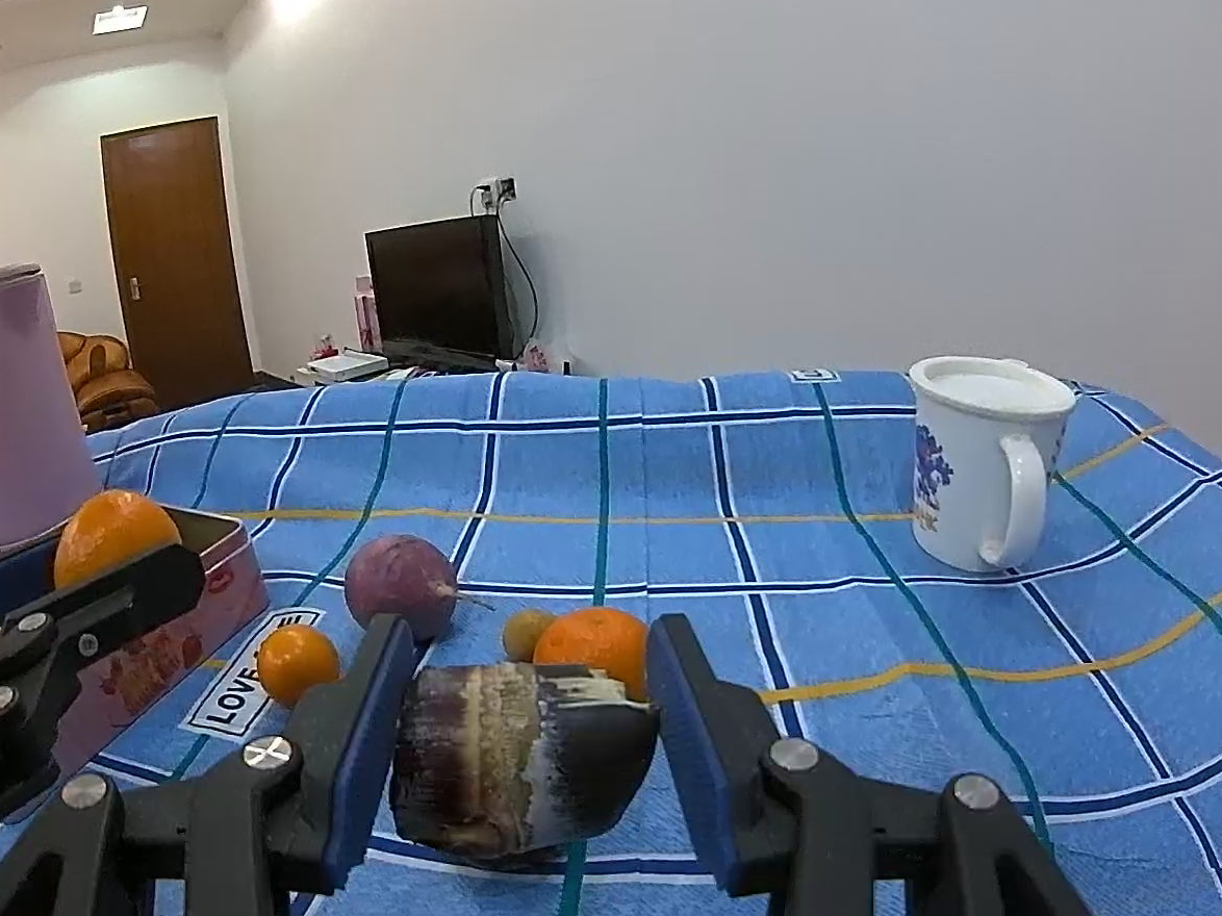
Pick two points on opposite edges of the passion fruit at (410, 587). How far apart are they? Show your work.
True size ≈ 5.1 cm
Endpoints: (346, 568), (456, 602)
Size in pixels = √((456 − 346)² + (602 − 568)²) = 115 px
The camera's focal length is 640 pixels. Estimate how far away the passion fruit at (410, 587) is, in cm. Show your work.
Distance from the camera = focal length × true size / size in pixels = 640 × 5.1 / 115 = 28.4 cm
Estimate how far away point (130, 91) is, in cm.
328.9
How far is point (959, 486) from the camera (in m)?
0.27
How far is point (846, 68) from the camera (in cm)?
98.6
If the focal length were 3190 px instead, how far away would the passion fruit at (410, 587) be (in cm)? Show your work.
Distance from the camera = focal length × true size / size in pixels = 3190 × 5.1 / 115 = 141.5 cm
